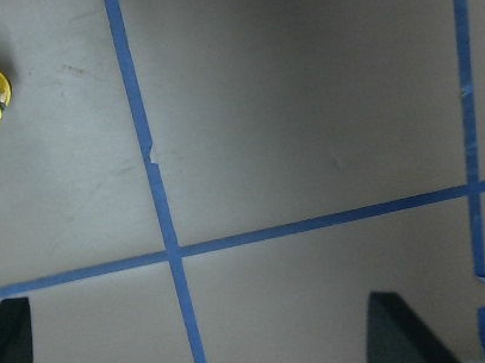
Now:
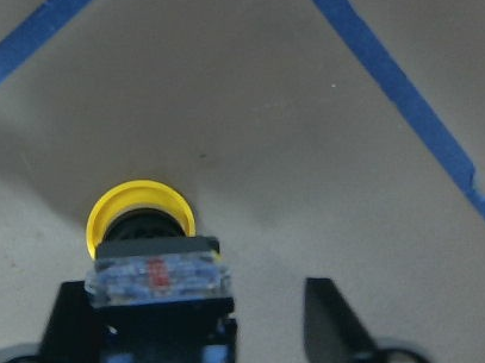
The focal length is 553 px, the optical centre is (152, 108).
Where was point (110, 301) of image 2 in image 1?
moved
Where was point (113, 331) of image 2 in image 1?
moved
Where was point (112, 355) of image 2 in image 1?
moved
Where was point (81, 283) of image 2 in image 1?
on the gripper
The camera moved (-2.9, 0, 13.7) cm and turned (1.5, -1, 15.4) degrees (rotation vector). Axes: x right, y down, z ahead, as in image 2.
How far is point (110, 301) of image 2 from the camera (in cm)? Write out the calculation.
Same point in image 1: it moved, so can't triangulate
Depth by eye ≈ 12.5 cm
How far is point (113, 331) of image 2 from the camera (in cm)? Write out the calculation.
Same point in image 1: it moved, so can't triangulate
Depth by eye ≈ 12.5 cm
